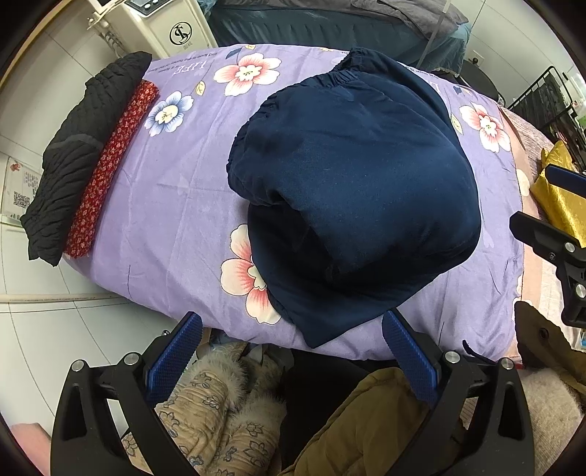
direct distance the point at (266, 82)–the point at (185, 308) (centimetres): 55.0
true distance the point at (302, 171) to the point at (104, 278) (centimetres): 64.0
camera-to-point at (112, 179) distance (centimetres): 48.4
lens-to-point at (272, 408) distance (centimetres): 41.3
distance camera to the point at (302, 171) (centimetres): 15.8
camera distance difference the point at (185, 308) vs the point at (261, 163) (centimetres): 23.1
